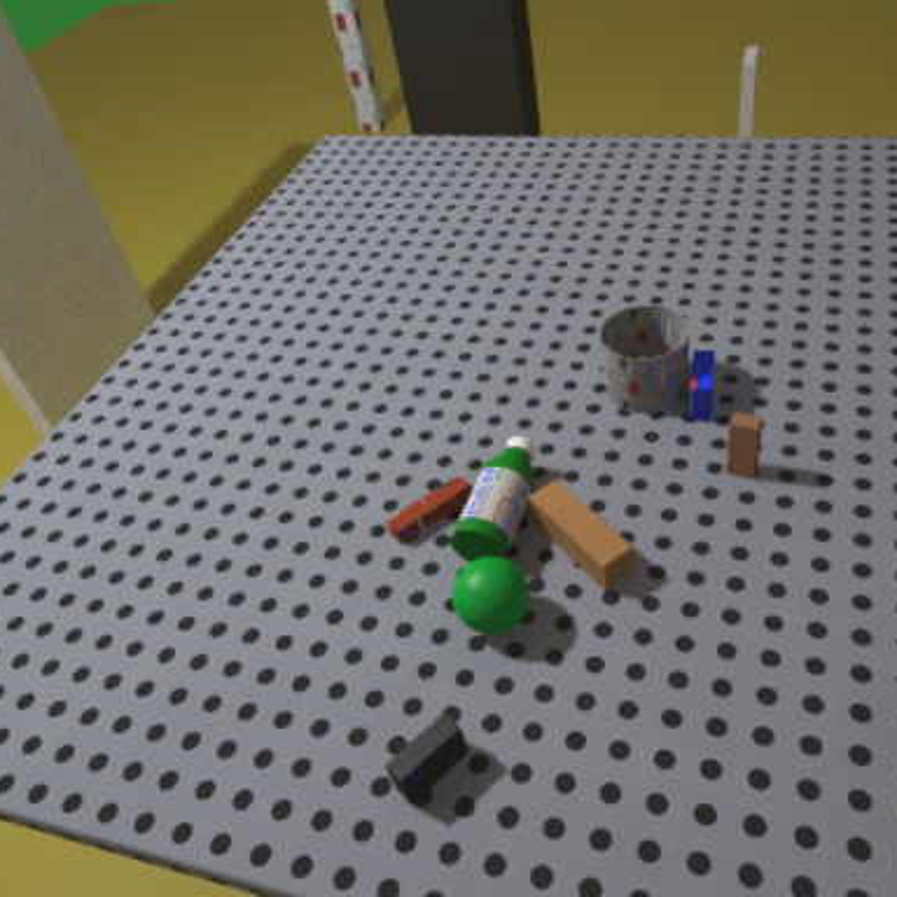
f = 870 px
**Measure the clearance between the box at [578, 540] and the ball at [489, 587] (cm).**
5.8

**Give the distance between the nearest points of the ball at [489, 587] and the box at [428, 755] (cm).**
8.2

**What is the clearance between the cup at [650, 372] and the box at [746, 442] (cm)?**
9.8

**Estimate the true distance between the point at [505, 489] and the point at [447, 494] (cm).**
7.5

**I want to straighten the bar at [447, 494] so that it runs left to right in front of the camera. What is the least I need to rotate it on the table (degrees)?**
35

